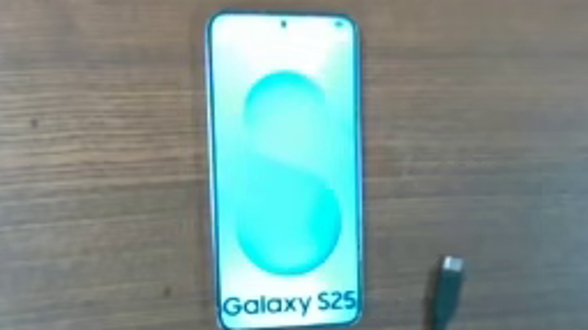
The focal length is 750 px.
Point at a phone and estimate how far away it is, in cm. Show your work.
Position in the image: (282, 54)
Endpoints: (281, 15), (289, 327)
Apparent size = sqrt((289 - 281)**2 + (327 - 15)**2) = 312 px
Physical size ~ 14.3 cm
Distance from the camera = focal length * physical size / apparent size = 750 * 14.3 / 312 = 34.4 cm
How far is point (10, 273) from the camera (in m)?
0.329
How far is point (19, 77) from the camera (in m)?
0.322
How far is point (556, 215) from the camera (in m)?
0.393
